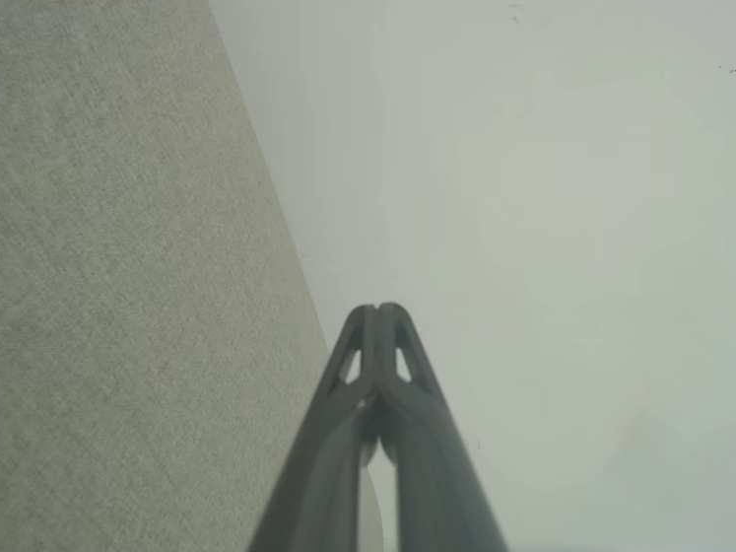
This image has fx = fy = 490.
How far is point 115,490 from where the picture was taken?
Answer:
Roughly 0.188 m from the viewpoint.
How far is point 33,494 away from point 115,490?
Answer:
approx 0.035 m
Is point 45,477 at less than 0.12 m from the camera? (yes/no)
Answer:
no
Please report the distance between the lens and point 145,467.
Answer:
Somewhere near 0.203 m.
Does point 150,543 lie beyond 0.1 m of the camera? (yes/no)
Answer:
yes
